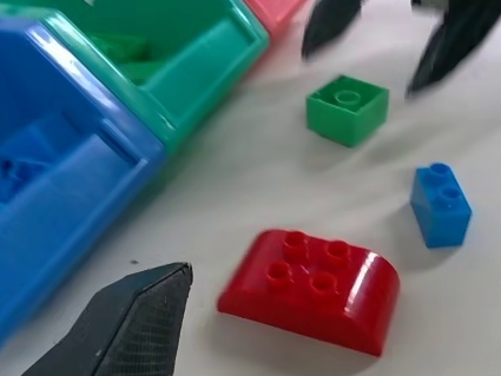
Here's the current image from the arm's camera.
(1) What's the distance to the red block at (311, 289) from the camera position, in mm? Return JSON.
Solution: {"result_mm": 151}
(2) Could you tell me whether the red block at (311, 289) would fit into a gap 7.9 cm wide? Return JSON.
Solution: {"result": true}
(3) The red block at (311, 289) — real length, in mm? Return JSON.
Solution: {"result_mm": 56}
